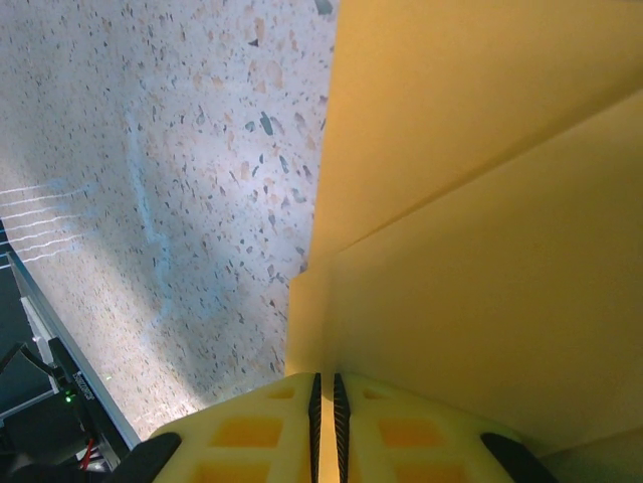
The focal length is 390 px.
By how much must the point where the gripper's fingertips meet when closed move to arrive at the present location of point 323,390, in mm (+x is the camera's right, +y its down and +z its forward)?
(-1, 2, 5)

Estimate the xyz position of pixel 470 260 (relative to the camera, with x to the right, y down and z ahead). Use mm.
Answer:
(23, 2, 62)

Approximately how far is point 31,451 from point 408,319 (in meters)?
0.423

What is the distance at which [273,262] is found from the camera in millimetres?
99

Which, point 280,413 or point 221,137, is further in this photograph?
point 221,137

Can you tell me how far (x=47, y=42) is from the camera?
6.66 inches

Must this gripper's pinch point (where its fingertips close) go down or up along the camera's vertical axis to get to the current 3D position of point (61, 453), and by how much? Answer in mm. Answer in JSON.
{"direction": "down", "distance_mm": 158}

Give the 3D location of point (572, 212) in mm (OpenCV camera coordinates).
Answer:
(32, -4, 50)

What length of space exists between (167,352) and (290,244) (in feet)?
0.399

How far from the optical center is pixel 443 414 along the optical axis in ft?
0.223

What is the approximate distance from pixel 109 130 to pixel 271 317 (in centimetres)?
10.3

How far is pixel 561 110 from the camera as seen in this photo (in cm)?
4.7

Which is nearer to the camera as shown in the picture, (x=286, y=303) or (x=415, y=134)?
(x=415, y=134)

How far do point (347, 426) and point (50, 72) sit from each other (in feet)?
0.665

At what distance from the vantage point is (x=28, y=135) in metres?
0.249

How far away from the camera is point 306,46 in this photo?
0.232ft

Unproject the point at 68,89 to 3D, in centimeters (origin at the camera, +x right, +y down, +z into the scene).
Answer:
(-11.0, -6.8, 16.8)

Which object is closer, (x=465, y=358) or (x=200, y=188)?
(x=465, y=358)

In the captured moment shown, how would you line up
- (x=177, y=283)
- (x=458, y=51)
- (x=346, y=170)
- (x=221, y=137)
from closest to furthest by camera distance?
(x=458, y=51)
(x=346, y=170)
(x=221, y=137)
(x=177, y=283)

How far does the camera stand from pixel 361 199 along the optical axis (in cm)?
7.3

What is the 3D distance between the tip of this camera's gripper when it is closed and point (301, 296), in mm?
23

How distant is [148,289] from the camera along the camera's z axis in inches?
6.79

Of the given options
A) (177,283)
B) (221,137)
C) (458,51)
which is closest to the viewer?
(458,51)

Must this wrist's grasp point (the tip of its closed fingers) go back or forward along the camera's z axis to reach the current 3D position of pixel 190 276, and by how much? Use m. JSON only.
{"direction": "forward", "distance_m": 0.043}

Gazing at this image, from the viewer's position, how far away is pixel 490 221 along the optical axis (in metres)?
0.058

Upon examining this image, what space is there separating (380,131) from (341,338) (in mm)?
46
